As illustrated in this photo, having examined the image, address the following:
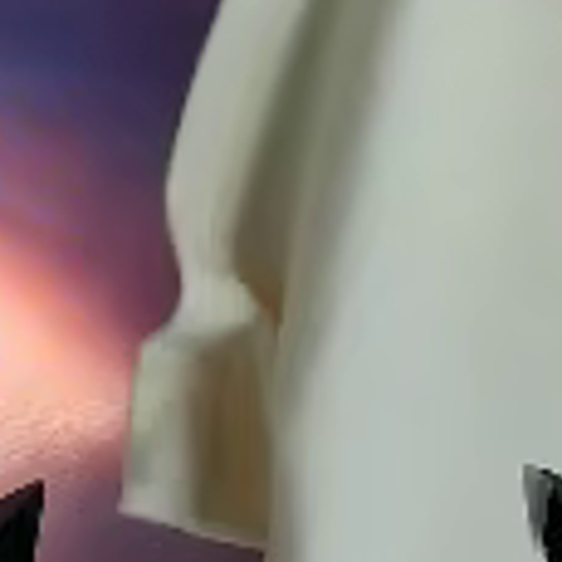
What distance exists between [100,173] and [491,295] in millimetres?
108

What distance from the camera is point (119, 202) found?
24.8 cm

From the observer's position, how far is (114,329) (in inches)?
9.97

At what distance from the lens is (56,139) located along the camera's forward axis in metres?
0.24

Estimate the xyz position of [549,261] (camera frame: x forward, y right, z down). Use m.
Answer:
(0.303, 0.069, -0.005)

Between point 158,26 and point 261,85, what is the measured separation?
1.05 inches

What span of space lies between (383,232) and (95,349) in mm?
73

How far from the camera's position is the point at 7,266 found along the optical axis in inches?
9.42

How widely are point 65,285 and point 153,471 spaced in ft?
0.16

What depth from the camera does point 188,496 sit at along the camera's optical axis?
0.885 ft

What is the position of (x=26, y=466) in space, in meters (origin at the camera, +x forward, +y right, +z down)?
(0.250, -0.054, 0.040)

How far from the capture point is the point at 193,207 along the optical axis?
0.838 ft

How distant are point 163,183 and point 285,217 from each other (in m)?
0.03

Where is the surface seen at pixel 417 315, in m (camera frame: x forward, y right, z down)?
(0.287, 0.033, 0.008)

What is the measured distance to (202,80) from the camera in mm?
250

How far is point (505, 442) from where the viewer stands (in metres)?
0.31

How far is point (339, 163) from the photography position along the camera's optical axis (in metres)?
0.27
